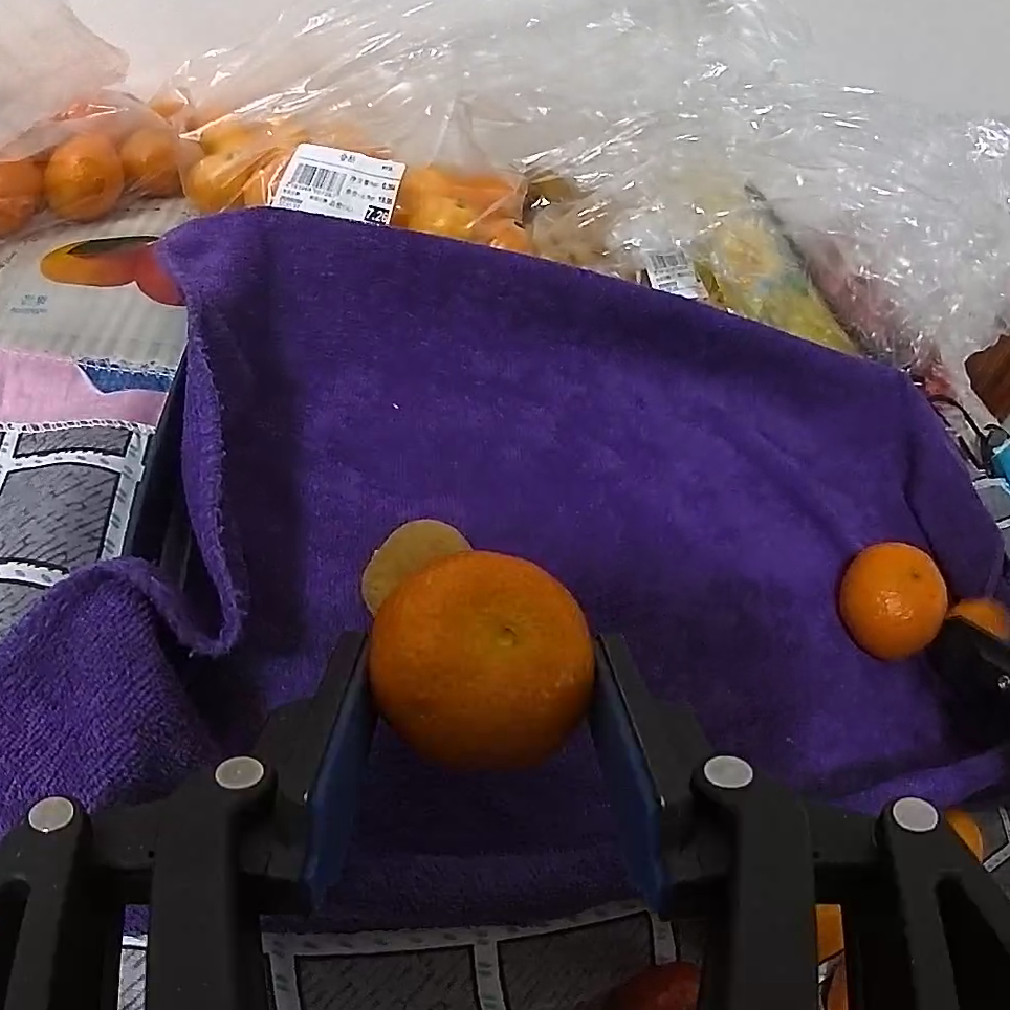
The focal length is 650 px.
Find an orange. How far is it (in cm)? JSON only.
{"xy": [481, 659], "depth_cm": 9.8}
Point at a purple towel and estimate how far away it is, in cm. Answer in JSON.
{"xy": [546, 410], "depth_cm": 22.6}
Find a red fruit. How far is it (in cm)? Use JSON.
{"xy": [659, 1006], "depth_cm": 9.5}
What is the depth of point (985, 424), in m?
0.42
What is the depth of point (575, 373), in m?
0.24
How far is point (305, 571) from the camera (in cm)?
15.4
